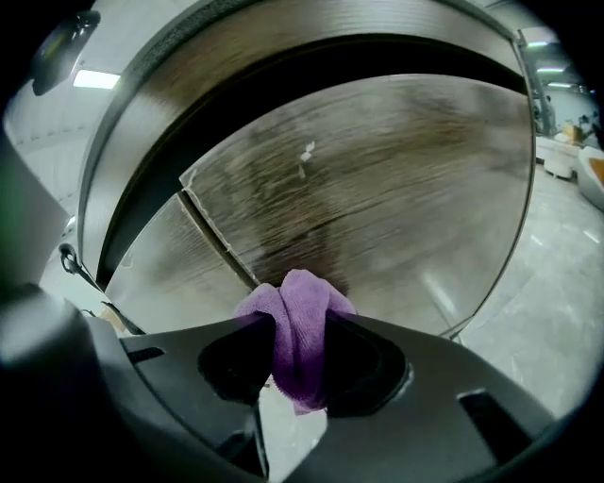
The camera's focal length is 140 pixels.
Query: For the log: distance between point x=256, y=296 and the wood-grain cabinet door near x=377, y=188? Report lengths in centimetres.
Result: I'd say 10.1 centimetres.
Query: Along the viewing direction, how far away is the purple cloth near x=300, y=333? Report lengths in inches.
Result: It's about 3.2 inches away.
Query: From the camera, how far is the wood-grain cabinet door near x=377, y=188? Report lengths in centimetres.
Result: Depth: 6.9 centimetres.
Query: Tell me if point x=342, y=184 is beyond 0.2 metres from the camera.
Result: no
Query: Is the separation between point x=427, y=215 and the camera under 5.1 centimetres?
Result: no
